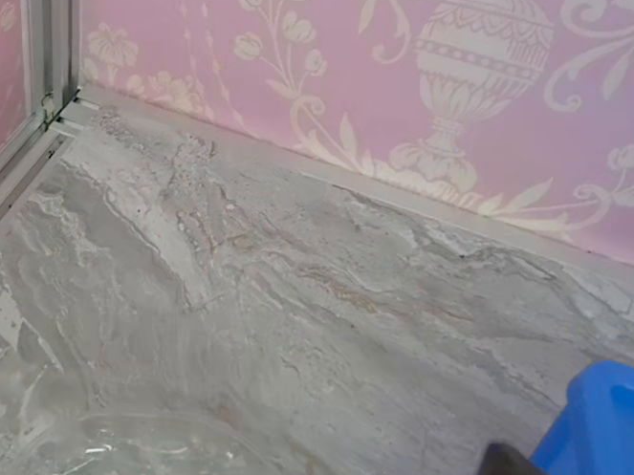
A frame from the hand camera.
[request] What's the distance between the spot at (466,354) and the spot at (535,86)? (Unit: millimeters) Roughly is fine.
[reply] 175
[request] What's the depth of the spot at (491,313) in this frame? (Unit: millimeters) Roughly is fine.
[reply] 465
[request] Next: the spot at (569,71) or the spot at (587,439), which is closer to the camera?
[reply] spot at (587,439)
